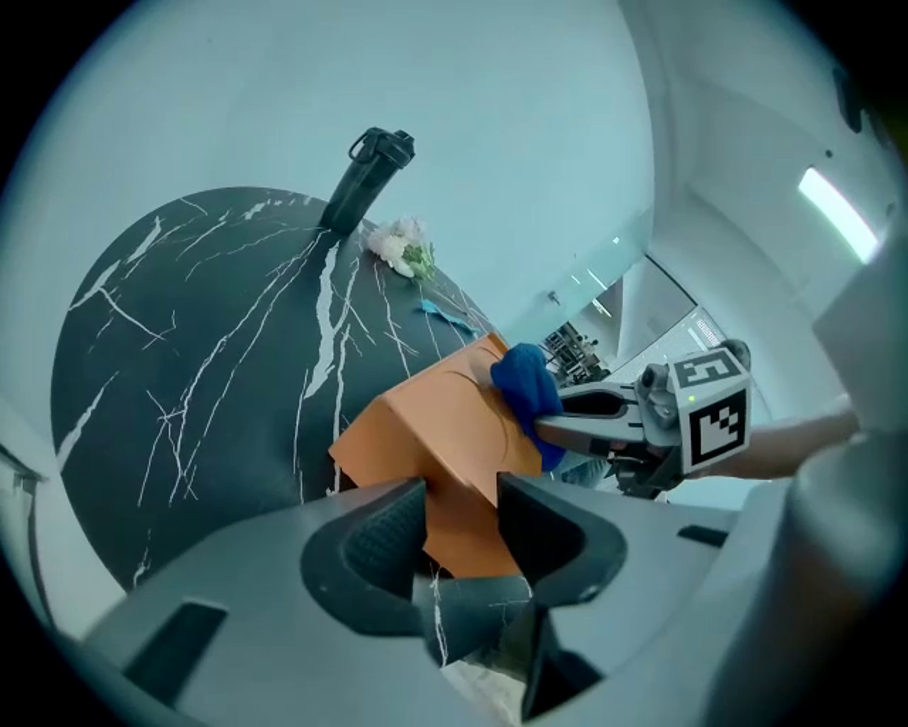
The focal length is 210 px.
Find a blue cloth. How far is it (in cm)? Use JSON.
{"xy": [528, 386], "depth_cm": 18.8}
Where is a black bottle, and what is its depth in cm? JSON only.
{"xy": [361, 190], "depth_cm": 29.6}
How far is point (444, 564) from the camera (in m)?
0.121
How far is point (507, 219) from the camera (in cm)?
115.8
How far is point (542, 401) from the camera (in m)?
0.191
